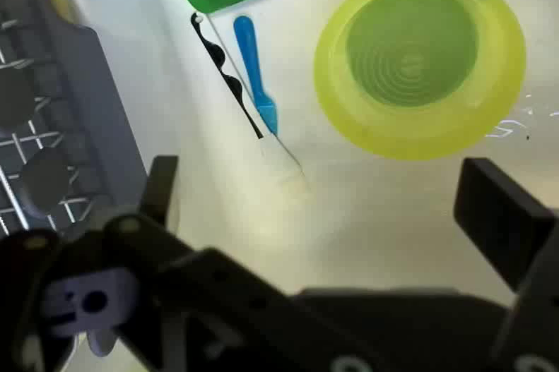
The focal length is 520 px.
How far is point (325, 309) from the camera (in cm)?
9.1
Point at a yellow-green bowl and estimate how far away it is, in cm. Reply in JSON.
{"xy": [415, 130], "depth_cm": 51.9}
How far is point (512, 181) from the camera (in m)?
0.138
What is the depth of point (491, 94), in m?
0.494
